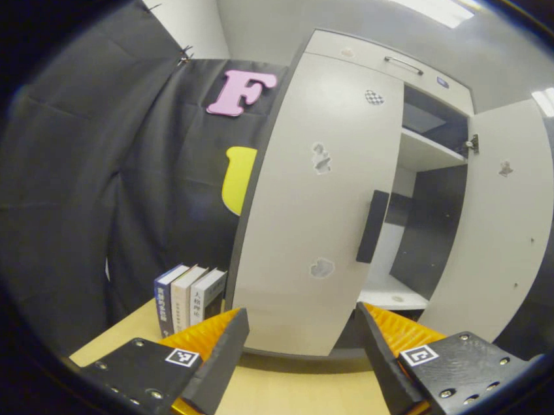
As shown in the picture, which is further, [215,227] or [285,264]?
[215,227]

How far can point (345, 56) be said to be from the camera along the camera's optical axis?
350 millimetres

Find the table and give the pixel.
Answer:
(289, 394)

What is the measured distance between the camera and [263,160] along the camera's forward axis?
369mm

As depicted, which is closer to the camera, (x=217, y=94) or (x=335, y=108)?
(x=335, y=108)

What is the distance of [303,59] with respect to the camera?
355 mm

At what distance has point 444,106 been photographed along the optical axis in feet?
1.191

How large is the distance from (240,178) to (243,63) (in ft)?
2.388

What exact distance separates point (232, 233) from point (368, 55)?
2.799 ft

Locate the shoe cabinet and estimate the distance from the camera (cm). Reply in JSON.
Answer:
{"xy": [340, 185], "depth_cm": 36.8}

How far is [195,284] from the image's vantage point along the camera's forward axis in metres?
0.474

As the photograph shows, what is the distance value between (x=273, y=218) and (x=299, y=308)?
0.226 metres

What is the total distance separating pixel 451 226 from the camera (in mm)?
422

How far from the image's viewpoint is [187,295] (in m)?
0.448

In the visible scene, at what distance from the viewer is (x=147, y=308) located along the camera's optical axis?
612 millimetres

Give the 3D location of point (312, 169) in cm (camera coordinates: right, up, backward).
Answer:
(6.4, 7.9, -36.7)

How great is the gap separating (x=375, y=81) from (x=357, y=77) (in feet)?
0.147

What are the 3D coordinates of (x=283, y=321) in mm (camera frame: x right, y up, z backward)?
(7, -286, -399)
